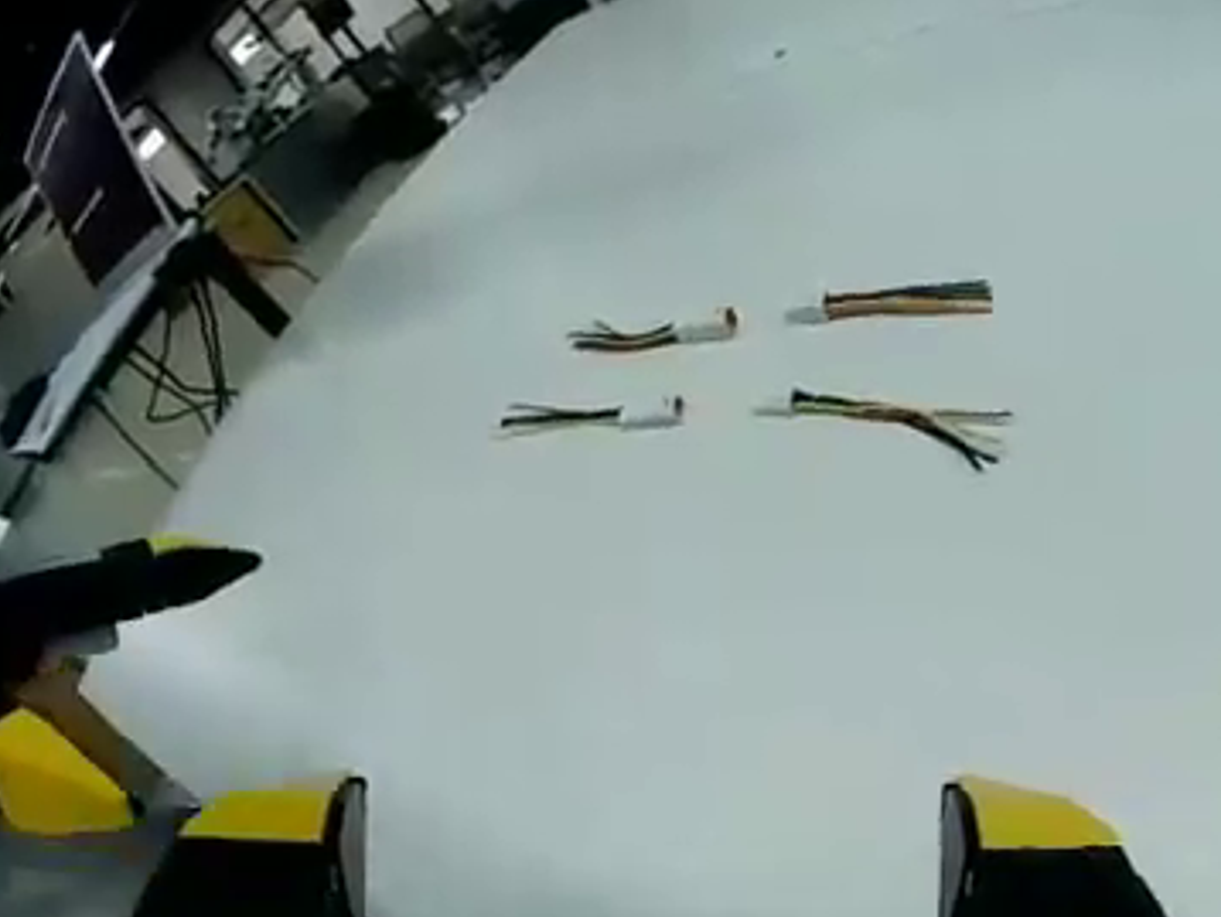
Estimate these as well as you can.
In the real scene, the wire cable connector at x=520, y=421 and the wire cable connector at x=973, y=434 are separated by 20.7 centimeters, point to point.
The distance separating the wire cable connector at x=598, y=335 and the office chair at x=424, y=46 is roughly 523.4 centimeters.
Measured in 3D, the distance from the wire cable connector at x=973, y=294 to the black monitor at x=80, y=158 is 84.4 centimeters.
